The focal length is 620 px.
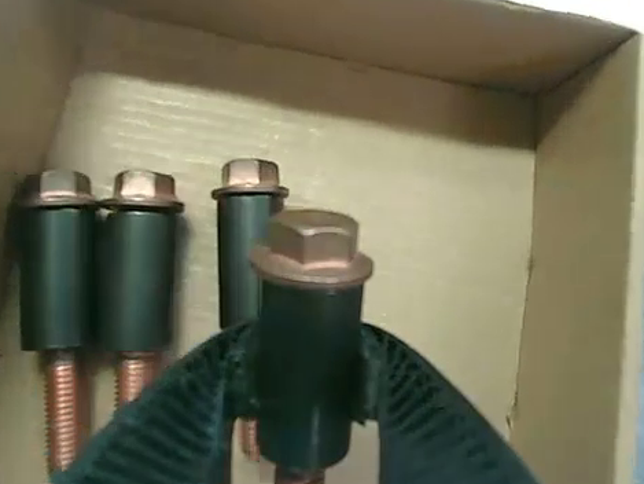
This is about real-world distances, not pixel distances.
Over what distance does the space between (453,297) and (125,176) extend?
3.82 inches

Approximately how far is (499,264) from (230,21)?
4.14 inches

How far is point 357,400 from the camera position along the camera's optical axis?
11.4cm

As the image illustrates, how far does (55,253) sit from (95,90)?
52 millimetres

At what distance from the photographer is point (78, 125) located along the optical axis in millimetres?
176

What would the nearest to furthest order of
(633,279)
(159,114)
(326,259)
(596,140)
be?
(326,259) → (633,279) → (596,140) → (159,114)

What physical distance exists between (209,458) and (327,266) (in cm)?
3.5

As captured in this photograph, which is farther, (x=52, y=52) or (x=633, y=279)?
(x=52, y=52)

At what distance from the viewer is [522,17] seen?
148 millimetres

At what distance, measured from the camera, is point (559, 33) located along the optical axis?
0.153 m

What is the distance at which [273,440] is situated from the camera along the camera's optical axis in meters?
0.112

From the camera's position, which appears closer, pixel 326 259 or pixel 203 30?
pixel 326 259

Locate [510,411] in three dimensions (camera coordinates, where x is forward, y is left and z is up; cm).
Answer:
(17.9, -5.4, -4.9)

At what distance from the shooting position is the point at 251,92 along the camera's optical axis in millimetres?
183

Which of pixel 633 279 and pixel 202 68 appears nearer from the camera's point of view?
pixel 633 279

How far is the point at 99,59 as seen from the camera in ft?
0.588

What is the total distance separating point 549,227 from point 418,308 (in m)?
0.044

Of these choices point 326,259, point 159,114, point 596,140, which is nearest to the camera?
point 326,259

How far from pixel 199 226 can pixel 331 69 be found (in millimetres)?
62

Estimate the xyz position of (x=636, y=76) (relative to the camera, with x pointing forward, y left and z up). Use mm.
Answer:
(144, -75, 39)

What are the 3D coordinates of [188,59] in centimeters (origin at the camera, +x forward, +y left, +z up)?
(18.2, 3.9, 5.4)

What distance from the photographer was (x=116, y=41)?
18.1cm

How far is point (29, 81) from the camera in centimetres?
15.3
